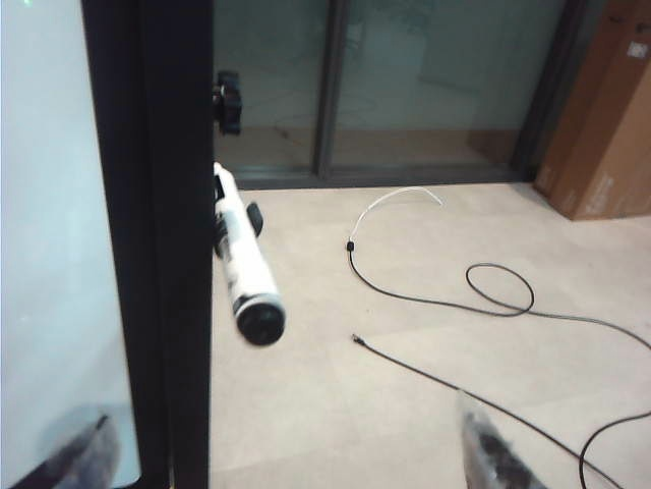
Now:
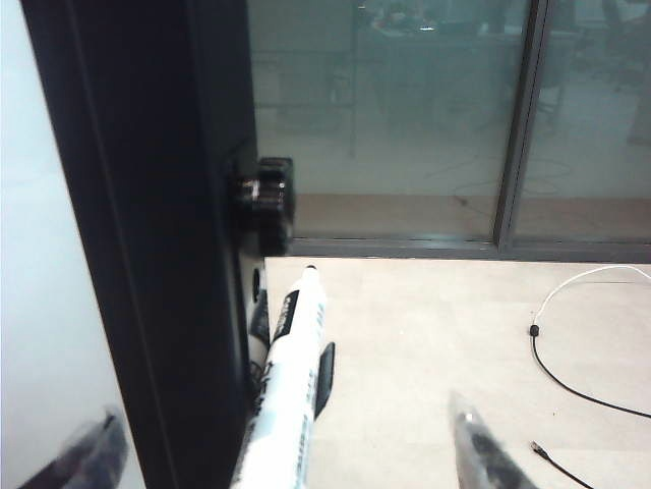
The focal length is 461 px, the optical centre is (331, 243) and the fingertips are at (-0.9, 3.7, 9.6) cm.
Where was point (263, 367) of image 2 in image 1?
[215, 216]
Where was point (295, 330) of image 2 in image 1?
[227, 194]
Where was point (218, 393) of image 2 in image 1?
[199, 225]
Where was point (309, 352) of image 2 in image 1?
[242, 206]
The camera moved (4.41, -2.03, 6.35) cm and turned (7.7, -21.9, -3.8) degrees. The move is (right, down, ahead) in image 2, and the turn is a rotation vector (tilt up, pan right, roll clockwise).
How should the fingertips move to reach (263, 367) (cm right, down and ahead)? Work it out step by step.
Match in image 1: (215, 216)
Lens distortion: small
Without the rotation = (215, 216) rotated by (-7.7, 21.9, 3.8) degrees = (394, 277)
Disparity in x = 394 - 263 = 131 px
Pixels from centre = 394 - 331 = 63 px
Depth = (focal length * move right - pixels from centre * move ahead) / disparity = (461 * 4.41 - 63 * 6.35) / 131 = (2033.01 - 400.05) / 131 = 1632.96 / 131 = 12.5 cm
Right of the camera = (x - centre x) * depth / focal length = (263 - 331) * 12.5 / 461 = -1.8 cm
Down from the camera = (y - centre y) * depth / focal length = (367 - 243) * 12.5 / 461 = 3.4 cm
From the fingertips = (right, down, depth) - fingertips = (-1.8, 3.4, 12.5) - (-0.9, 3.7, 9.6) = (-0.9, -0.3, 2.9) cm
Between the fingers? no
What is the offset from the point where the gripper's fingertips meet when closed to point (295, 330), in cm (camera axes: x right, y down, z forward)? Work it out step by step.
Match in image 1: (227, 194)
Lens distortion: small
Without the rotation = (227, 194) rotated by (-7.7, 21.9, 3.8) degrees = (407, 256)
Disparity in x = 407 - 295 = 112 px
Pixels from centre = 407 - 331 = 76 px
Depth = (focal length * move right - pixels from centre * move ahead) / disparity = (461 * 4.41 - 76 * 6.35) / 112 = (2033.01 - 482.6) / 112 = 1550.41 / 112 = 13.8 cm
Right of the camera = (x - centre x) * depth / focal length = (295 - 331) * 13.8 / 461 = -1.1 cm
Down from the camera = (y - centre y) * depth / focal length = (330 - 243) * 13.8 / 461 = 2.6 cm
From the fingertips = (right, down, depth) - fingertips = (-1.1, 2.6, 13.8) - (-0.9, 3.7, 9.6) = (-0.2, -1.1, 4.2) cm
Between the fingers? no
